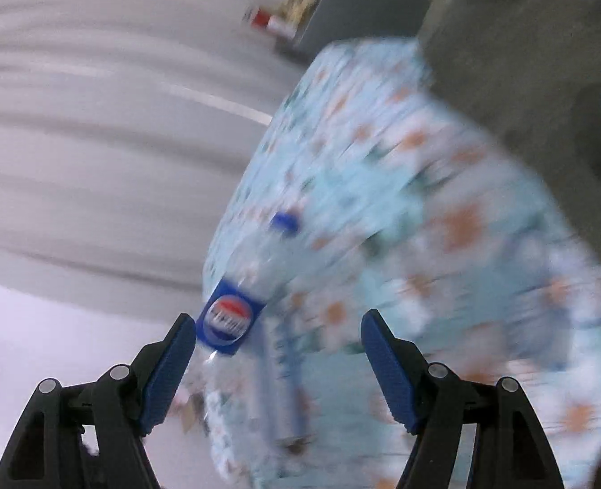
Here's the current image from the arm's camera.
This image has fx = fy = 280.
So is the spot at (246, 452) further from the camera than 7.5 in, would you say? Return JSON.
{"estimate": true}
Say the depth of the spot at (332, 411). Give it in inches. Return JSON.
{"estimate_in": 8.1}
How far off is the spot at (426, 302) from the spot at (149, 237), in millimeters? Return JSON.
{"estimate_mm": 1422}
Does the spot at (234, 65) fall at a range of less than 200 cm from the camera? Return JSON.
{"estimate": true}
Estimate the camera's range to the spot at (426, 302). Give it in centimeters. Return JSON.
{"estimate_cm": 16.9}
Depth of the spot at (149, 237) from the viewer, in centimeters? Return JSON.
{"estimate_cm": 129.0}
